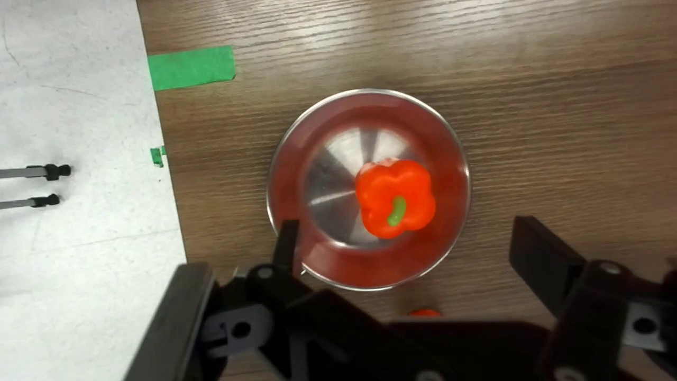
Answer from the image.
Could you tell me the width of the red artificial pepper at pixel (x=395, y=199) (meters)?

~0.044 meters

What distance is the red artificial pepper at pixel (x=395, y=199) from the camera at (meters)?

~0.232 meters

